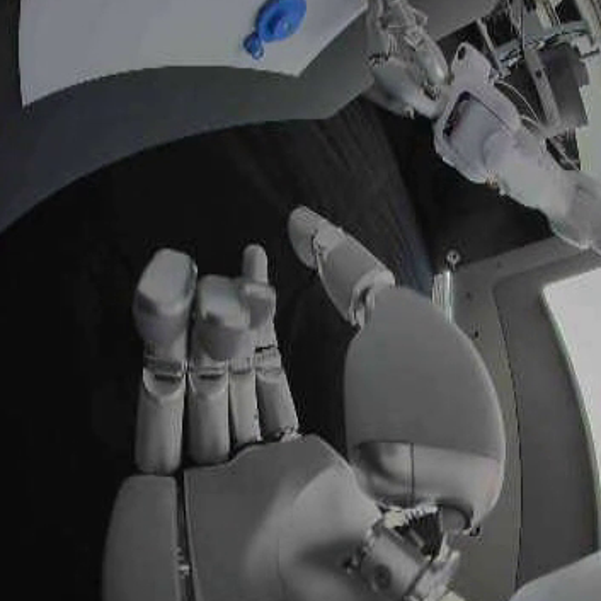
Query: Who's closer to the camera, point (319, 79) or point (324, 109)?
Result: Point (319, 79) is closer.
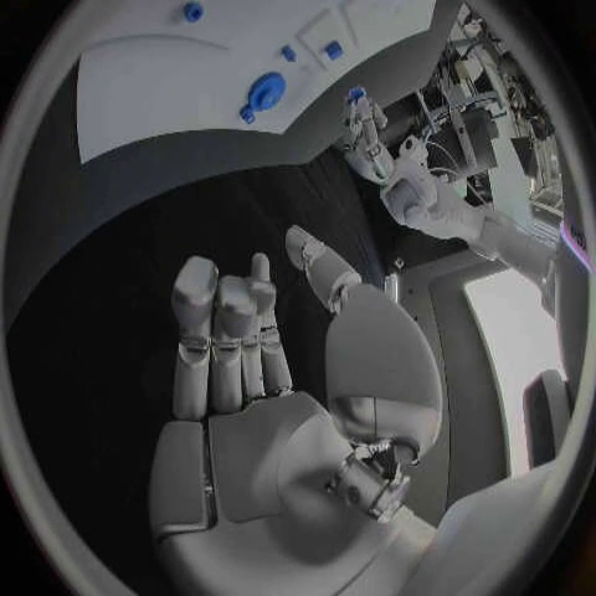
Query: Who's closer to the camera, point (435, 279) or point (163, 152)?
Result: Point (163, 152) is closer.
